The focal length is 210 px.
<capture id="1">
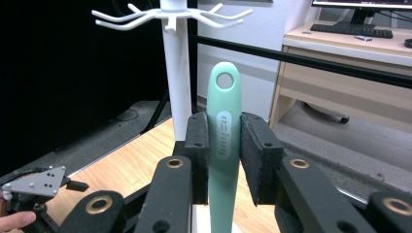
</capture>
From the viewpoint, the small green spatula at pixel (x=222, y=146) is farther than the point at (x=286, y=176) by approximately forty-four millimetres.
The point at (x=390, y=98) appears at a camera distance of one thousand one hundred forty-six millimetres.
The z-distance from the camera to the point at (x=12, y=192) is three hundred thirty-one millimetres.
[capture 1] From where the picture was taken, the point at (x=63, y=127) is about one thousand four hundred fifty-eight millimetres away.
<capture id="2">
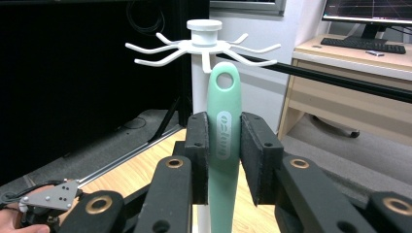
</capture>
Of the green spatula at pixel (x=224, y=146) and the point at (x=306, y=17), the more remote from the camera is the point at (x=306, y=17).
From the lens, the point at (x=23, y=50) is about one thousand ninety-two millimetres away.
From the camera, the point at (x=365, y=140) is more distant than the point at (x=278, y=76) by two hundred eighty-three millimetres.
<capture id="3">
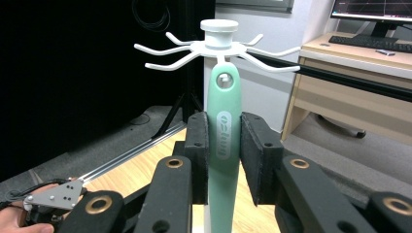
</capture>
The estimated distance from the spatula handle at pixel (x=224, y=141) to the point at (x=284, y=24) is one thousand four hundred twenty-four millimetres.
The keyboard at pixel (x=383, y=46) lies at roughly one thousand two hundred thirteen millimetres from the camera.
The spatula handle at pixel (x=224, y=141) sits one hundred seven millimetres from the camera.
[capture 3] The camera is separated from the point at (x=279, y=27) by one thousand three hundred thirty-nine millimetres.
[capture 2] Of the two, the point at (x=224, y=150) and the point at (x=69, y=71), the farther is the point at (x=69, y=71).
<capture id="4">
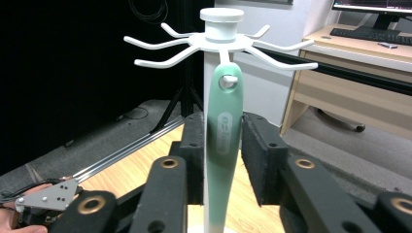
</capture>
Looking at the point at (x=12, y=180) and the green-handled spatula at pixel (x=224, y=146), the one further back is the point at (x=12, y=180).
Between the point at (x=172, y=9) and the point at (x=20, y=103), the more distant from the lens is the point at (x=172, y=9).
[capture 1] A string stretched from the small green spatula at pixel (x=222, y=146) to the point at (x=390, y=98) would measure one thousand four hundred forty-four millimetres.
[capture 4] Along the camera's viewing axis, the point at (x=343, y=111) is one thousand three hundred fifteen millimetres out.
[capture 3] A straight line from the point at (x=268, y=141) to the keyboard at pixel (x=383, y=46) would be one thousand five hundred seventy-two millimetres long.
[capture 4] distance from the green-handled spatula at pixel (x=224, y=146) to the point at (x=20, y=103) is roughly one thousand four hundred ninety-one millimetres
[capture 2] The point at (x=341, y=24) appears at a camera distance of one thousand seven hundred eighteen millimetres.
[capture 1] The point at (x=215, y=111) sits one hundred one millimetres from the camera.
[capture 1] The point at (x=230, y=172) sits one hundred twenty millimetres from the camera.
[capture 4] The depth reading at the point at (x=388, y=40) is one thousand one hundred seventy-seven millimetres.
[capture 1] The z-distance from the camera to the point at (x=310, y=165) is sixty-seven millimetres.
